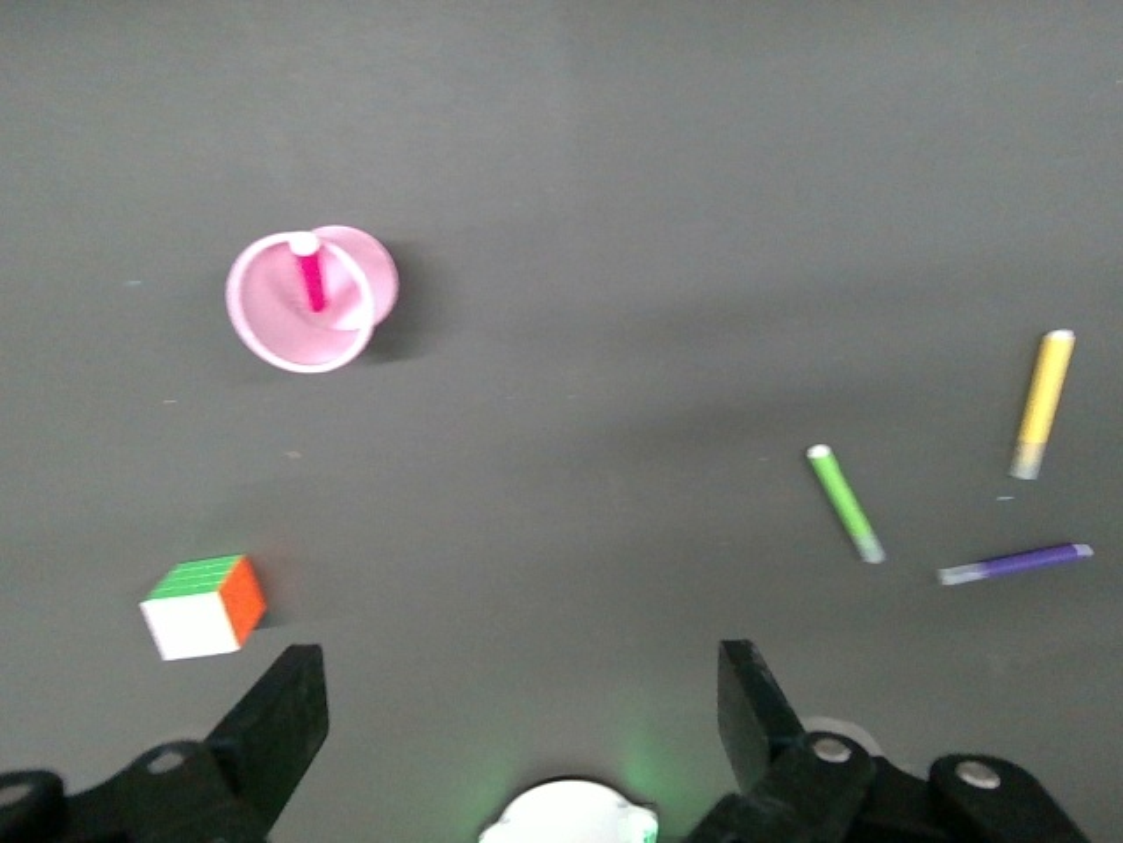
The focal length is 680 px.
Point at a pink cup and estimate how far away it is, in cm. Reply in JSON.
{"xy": [274, 320], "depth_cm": 47.5}
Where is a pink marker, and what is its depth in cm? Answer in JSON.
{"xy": [306, 244], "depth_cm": 40.5}
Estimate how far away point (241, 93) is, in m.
0.472
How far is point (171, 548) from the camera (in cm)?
60.2
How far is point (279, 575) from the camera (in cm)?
61.4
